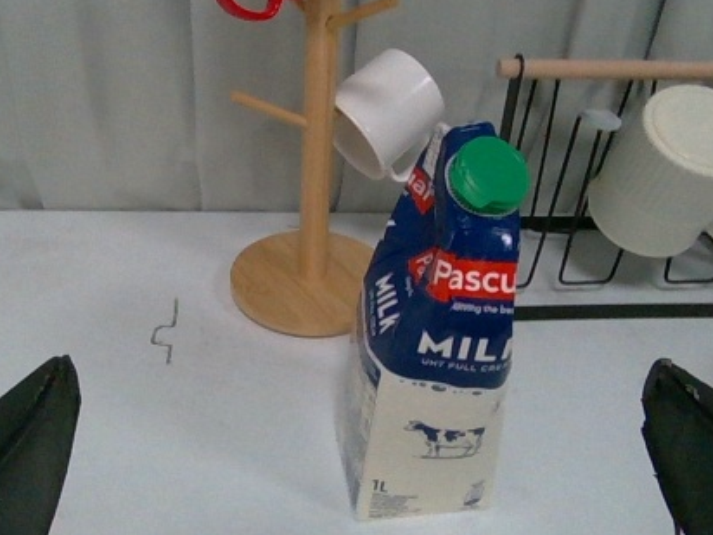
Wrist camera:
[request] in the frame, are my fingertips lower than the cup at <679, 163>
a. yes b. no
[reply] a. yes
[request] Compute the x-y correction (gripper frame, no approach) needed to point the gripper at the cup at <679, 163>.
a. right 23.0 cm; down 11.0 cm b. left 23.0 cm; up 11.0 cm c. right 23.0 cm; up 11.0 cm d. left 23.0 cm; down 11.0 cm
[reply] a. right 23.0 cm; down 11.0 cm
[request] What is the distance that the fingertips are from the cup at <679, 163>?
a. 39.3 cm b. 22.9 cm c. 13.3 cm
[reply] a. 39.3 cm
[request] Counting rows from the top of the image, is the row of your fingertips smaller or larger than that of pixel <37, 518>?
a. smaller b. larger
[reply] a. smaller
